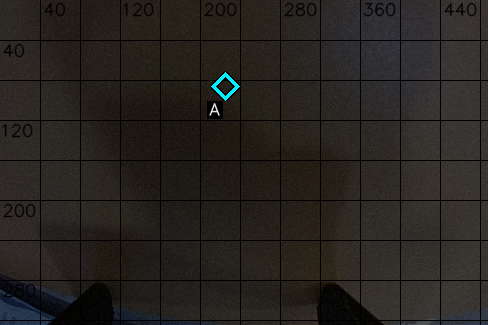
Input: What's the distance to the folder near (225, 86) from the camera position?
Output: 2.2 inches.
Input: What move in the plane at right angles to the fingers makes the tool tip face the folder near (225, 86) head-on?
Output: 0.1 inches right; 2.9 inches up.
